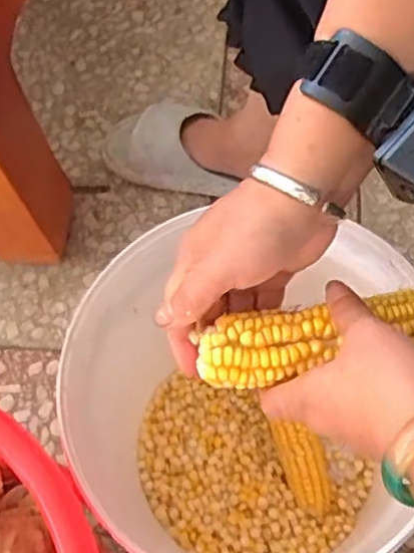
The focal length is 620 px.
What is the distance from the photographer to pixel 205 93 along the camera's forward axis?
829 millimetres

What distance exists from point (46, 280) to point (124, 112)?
25.6 cm

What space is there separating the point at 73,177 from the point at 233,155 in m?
0.215

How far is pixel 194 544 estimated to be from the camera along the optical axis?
54.2cm

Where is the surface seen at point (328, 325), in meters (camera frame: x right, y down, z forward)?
(0.067, 0.027, 0.343)

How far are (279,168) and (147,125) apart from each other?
453mm

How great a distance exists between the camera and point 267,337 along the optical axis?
339 mm

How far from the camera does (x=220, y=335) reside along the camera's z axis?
341 millimetres

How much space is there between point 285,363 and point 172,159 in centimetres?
44.9

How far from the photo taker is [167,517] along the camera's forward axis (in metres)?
0.545

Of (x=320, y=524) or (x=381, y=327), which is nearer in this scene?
(x=381, y=327)

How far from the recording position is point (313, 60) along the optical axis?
30.7 centimetres

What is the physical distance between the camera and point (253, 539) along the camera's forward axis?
546 millimetres

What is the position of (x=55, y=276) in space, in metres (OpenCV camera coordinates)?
(-0.172, 0.000, 0.722)

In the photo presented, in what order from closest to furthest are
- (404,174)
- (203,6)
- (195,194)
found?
(404,174), (195,194), (203,6)

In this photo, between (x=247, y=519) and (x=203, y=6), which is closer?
(x=247, y=519)

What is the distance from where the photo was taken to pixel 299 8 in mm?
387

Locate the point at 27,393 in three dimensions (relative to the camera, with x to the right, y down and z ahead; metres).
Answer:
(-0.188, 0.123, 0.667)

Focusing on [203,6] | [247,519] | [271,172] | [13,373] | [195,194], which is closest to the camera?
[271,172]

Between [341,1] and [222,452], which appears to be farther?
[222,452]

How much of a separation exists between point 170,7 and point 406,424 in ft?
2.641

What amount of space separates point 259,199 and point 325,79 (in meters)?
0.066

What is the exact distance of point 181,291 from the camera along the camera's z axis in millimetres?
348
